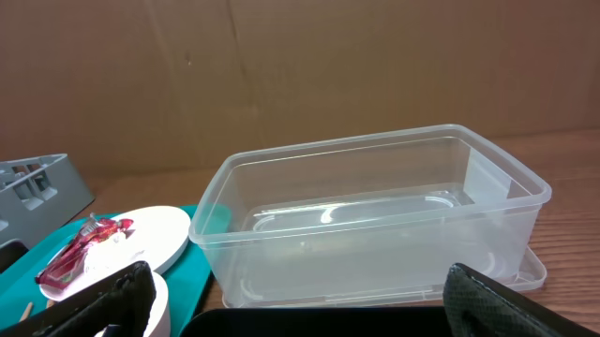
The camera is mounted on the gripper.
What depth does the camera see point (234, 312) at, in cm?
26.3 cm

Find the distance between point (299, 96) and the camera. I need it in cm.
58.5 cm

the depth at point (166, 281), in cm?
36.9 cm

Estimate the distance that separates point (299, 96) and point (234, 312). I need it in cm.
41.9 cm

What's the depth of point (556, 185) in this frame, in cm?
41.9 cm

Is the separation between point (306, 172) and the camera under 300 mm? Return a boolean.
False

